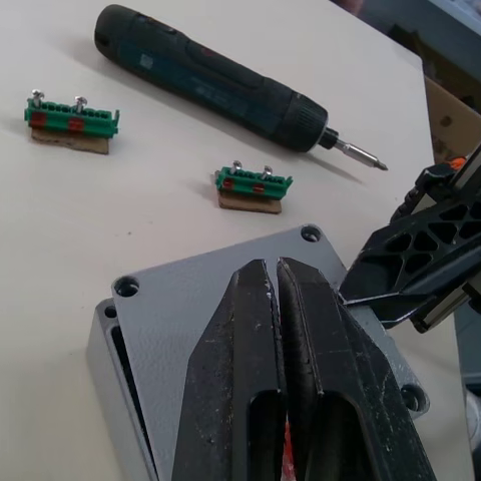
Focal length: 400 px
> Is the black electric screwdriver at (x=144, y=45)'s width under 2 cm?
No.
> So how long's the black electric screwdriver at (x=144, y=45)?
23.3 cm.
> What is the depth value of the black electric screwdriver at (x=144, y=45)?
25.6 cm.
